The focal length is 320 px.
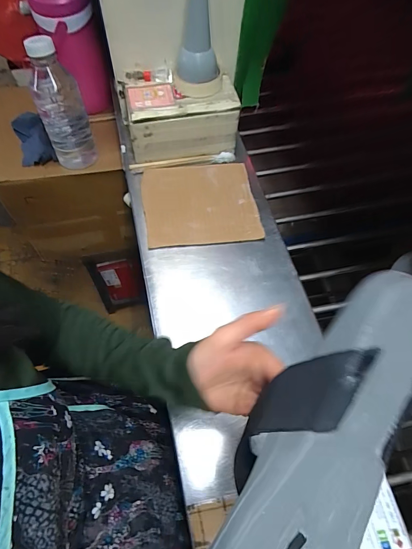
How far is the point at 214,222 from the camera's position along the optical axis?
0.554 meters

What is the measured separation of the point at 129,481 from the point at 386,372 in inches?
12.78

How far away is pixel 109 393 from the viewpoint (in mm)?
434

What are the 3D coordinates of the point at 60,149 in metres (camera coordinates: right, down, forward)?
(-0.317, -0.264, 0.718)

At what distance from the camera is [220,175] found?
2.029 ft

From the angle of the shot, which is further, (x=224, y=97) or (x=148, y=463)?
(x=224, y=97)

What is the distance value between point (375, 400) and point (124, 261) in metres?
0.966

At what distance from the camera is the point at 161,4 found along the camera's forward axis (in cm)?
67.1

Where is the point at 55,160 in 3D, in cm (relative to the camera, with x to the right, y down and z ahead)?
(-33.7, -24.8, 73.3)

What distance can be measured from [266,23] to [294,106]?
197 mm

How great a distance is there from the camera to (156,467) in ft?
1.317

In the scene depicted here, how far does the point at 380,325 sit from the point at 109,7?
2.687 feet

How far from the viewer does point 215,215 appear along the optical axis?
56.0 centimetres

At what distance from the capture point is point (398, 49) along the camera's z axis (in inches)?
31.25

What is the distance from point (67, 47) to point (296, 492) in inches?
35.62

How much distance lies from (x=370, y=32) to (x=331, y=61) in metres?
0.084

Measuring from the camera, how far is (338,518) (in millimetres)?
195

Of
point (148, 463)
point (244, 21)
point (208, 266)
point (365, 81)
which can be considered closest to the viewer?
point (148, 463)

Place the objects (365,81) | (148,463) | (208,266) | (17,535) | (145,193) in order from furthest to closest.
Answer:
(365,81) → (145,193) → (208,266) → (148,463) → (17,535)

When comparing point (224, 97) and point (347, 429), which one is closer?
point (347, 429)

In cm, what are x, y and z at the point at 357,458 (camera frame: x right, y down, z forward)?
(9.7, 11.9, 20.0)

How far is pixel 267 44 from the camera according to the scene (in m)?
0.774

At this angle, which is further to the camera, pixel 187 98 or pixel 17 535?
pixel 187 98
